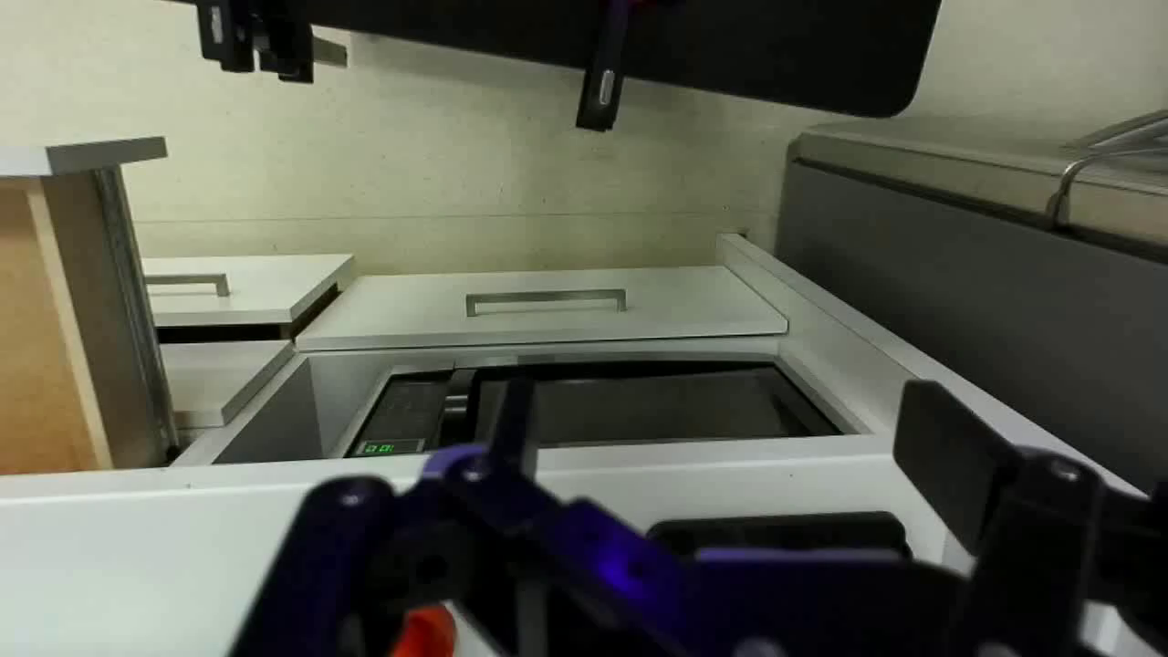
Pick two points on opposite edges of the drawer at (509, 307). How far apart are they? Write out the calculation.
Physical size ≈ 67.3 cm
Edge pixels: (321, 314), (763, 299)
Size in the image = √((763 − 321)² + (314 − 299)²) = 442 px
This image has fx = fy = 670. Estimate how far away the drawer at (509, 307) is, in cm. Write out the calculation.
Distance from the camera = focal length × physical size ÷ size in the image = 670 × 67.3 ÷ 442 = 102.0 cm
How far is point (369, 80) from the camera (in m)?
1.17
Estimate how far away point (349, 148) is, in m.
1.21
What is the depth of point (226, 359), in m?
0.82
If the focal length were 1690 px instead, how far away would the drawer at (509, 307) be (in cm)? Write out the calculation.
Distance from the camera = focal length × physical size ÷ size in the image = 1690 × 67.3 ÷ 442 = 257.3 cm
